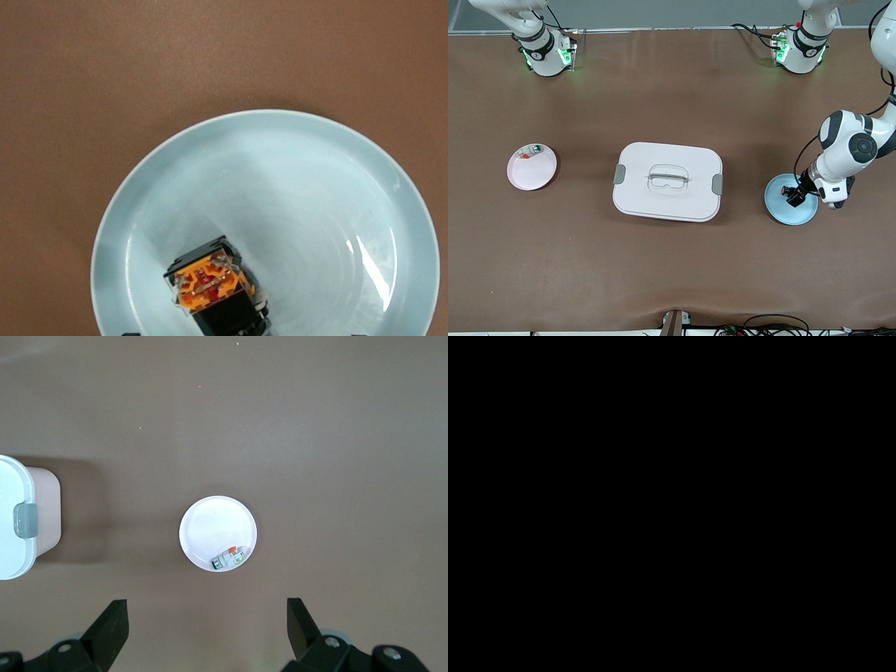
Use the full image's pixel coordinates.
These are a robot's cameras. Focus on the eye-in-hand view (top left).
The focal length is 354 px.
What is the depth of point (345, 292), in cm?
21.0
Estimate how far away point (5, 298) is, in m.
0.200
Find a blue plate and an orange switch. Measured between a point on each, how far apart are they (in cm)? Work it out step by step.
Blue plate: pixel (275, 161), depth: about 19.0 cm
Orange switch: pixel (221, 303), depth: about 17.7 cm
Difference in the image plane: about 7.8 cm
Depth difference = 19.0 - 17.7 = 1.3 cm
Distance = sqrt(difference in the image plane^2 + depth difference^2) = sqrt(7.8^2 + 1.3^2) = 7.9 cm
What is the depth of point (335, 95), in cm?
18.8
